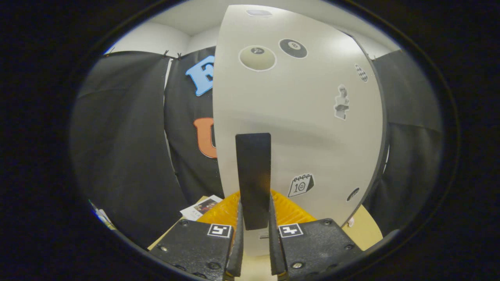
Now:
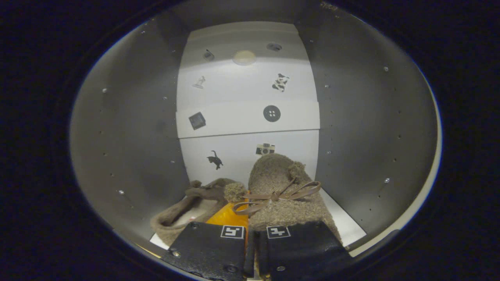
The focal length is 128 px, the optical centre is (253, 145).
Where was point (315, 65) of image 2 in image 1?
hidden
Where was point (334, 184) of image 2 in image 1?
hidden
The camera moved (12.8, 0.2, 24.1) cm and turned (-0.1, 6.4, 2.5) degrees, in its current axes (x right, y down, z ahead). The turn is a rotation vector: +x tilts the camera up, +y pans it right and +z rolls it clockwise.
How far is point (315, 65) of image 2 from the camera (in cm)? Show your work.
Match in image 1: hidden, so can't triangulate
Depth: about 22.5 cm
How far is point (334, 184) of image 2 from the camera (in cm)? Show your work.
Match in image 1: hidden, so can't triangulate
Depth: about 21.9 cm
